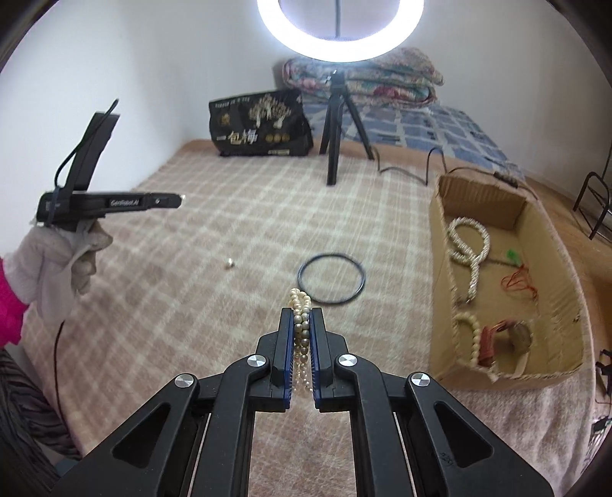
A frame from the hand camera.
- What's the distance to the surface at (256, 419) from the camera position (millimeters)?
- 154 mm.
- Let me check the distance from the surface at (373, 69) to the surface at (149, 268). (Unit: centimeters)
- 110.1 cm.
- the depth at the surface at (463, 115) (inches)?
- 35.7 in.
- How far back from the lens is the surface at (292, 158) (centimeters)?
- 46.4 cm.
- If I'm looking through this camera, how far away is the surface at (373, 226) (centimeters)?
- 29.6 cm.
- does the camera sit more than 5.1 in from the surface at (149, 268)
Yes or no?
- Yes.
